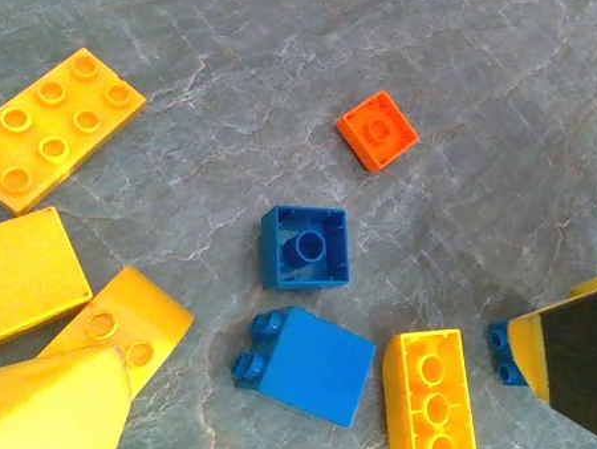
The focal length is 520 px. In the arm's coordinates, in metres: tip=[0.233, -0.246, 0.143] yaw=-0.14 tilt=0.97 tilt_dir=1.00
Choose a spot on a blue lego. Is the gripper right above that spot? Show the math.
Blue lego: pixel (304, 361)
Spot straight below the gripper: (205, 381)
Offset right in the image ≈ 0.027 m
Offset up in the image ≈ 0.007 m
Image right, in the arm's axes = (cos(yaw), sin(yaw)) = (cos(-0.14), sin(-0.14)) = (0.990, -0.140)
Image up, in the arm's axes = (-sin(yaw), cos(yaw)) = (0.140, 0.990)
Move = offset right × image right + offset up × image up = 0.027 × (0.990, -0.140) + 0.007 × (0.140, 0.990) = (0.028, 0.003) m
New position = tip + move = (0.233, -0.246) + (0.028, 0.003) = (0.261, -0.243) m
Distance to move = √(0.028² + 0.003²) = 0.028 m
Lined up (within 0.02 m)? 0.028 ≥ 0.02, so no
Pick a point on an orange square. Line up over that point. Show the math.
Orange square: pixel (377, 132)
Spot straight below the gripper: (205, 381)
Offset right in the image ≈ 0.071 m
Offset up in the image ≈ 0.120 m
Image right, in the arm's axes = (cos(yaw), sin(yaw)) = (cos(-0.14), sin(-0.14)) = (0.990, -0.140)
Image up, in the arm's axes = (-sin(yaw), cos(yaw)) = (0.140, 0.990)
Move = offset right × image right + offset up × image up = 0.071 × (0.990, -0.140) + 0.120 × (0.140, 0.990) = (0.087, 0.109) m
New position = tip + move = (0.233, -0.246) + (0.087, 0.109) = (0.320, -0.137) m
Distance to move = √(0.087² + 0.109²) = 0.139 m
Already lined up (within 0.02 m)? 0.139 ≥ 0.02, so no
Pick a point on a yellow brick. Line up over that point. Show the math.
Yellow brick: pixel (24, 149)
Spot straight below the gripper: (205, 381)
Offset right in the image ≈ -0.075 m
Offset up in the image ≈ 0.076 m
Image right, in the arm's axes = (cos(yaw), sin(yaw)) = (cos(-0.14), sin(-0.14)) = (0.990, -0.140)
Image up, in the arm's axes = (-sin(yaw), cos(yaw)) = (0.140, 0.990)
Move = offset right × image right + offset up × image up = -0.075 × (0.990, -0.140) + 0.076 × (0.140, 0.990) = (-0.064, 0.086) m
New position = tip + move = (0.233, -0.246) + (-0.064, 0.086) = (0.169, -0.160) m
Distance to move = √((-0.064)² + 0.086²) = 0.107 m
Already lined up (within 0.02 m)? 0.107 ≥ 0.02, so no
